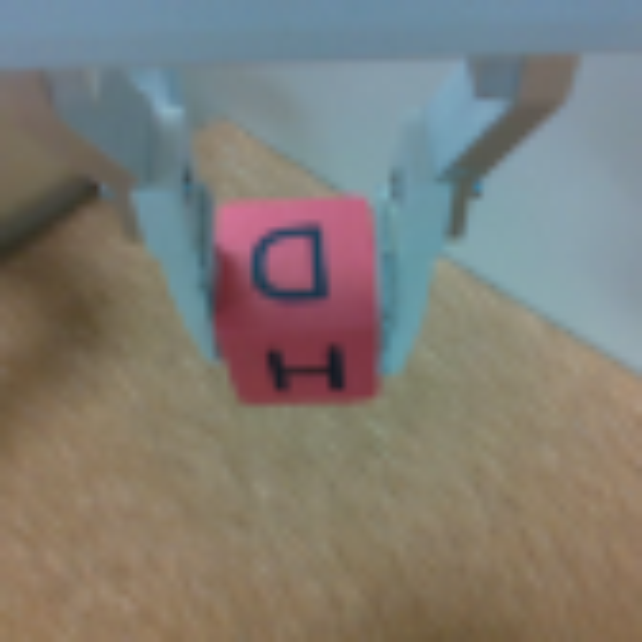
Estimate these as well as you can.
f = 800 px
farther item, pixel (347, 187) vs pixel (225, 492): Pixel (347, 187).
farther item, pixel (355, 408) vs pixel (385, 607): Pixel (355, 408).
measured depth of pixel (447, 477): 35.2 centimetres.
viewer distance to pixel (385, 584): 32.5 centimetres.
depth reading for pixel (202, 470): 35.7 centimetres.
